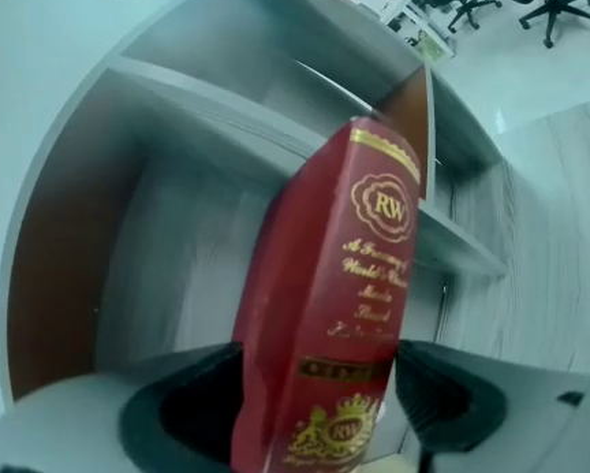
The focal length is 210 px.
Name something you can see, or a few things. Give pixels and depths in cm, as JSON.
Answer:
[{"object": "red book", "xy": [328, 343], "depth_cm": 6.5}]

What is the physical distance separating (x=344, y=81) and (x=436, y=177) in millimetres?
279

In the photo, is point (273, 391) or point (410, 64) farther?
point (410, 64)

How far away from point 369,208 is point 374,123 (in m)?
0.054

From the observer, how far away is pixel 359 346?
0.211 ft

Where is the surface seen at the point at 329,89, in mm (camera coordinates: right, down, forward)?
(52, -250, 306)

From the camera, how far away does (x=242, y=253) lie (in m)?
0.232

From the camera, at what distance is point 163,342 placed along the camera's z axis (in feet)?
0.625

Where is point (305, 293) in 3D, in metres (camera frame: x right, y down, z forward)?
(0.004, 0.024, 0.084)

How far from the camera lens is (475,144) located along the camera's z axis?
0.295 metres

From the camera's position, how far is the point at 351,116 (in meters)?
0.317

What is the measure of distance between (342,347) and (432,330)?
1.334 ft

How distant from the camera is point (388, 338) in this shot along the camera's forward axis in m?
0.067

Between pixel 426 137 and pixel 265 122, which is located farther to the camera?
pixel 426 137

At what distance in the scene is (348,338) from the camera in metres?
0.064

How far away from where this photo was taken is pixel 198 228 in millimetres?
218

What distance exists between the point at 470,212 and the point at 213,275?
488 mm

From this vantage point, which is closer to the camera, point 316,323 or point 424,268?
point 316,323
